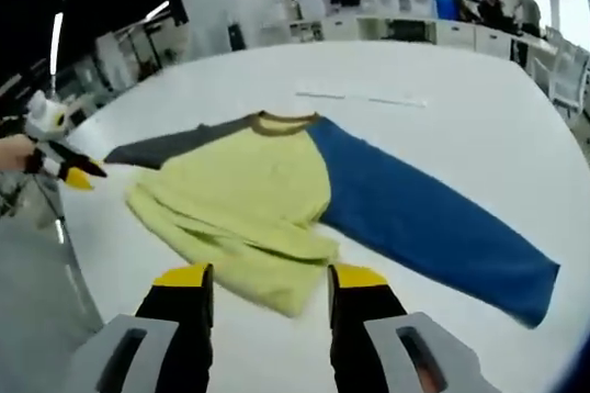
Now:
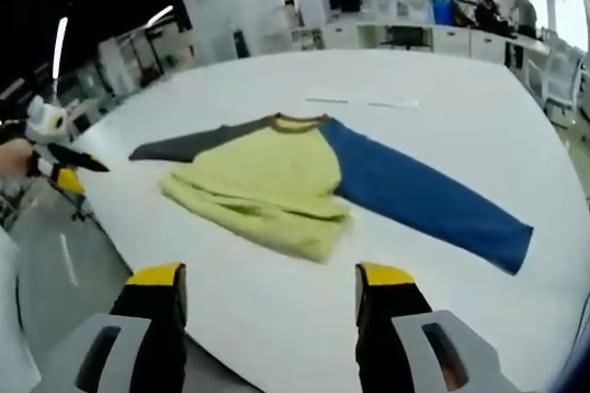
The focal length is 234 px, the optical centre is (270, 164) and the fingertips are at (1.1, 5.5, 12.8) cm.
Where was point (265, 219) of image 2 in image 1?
[229, 252]
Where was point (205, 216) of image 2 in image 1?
[165, 241]
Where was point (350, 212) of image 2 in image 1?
[337, 248]
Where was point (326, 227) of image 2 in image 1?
[303, 273]
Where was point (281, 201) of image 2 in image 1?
[249, 230]
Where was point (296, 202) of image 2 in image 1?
[271, 234]
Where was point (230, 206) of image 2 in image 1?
[190, 231]
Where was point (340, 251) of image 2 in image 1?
[318, 302]
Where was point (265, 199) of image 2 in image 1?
[233, 225]
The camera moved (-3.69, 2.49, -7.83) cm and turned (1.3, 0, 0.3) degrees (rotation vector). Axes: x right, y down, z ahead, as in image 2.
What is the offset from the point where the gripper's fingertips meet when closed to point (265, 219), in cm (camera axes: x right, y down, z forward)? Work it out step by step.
In image 1: (229, 252)
Lens distortion: too large to triangulate
Depth by eye: about 31.3 cm
Right of the camera = (x - centre x) * depth / focal length = (265 - 270) * 31.3 / 234 = -0.7 cm
Down from the camera = (y - centre y) * depth / focal length = (219 - 164) * 31.3 / 234 = 7.4 cm
Offset = (right, down, depth) - fingertips = (-0.7, 7.4, 31.3) - (1.1, 5.5, 12.8) = (-1.8, 1.9, 18.5) cm
Would the fingertips close on that exact spot? no
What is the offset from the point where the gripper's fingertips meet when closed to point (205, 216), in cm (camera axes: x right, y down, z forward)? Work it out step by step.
In image 1: (165, 241)
Lens distortion: too large to triangulate
Depth by eye: about 35.6 cm
Right of the camera: about -10.3 cm
Down from the camera: about 8.3 cm
Offset = (right, down, depth) - fingertips = (-10.3, 8.3, 35.6) - (1.1, 5.5, 12.8) = (-11.4, 2.8, 22.8) cm
Would the fingertips close on that exact spot? no
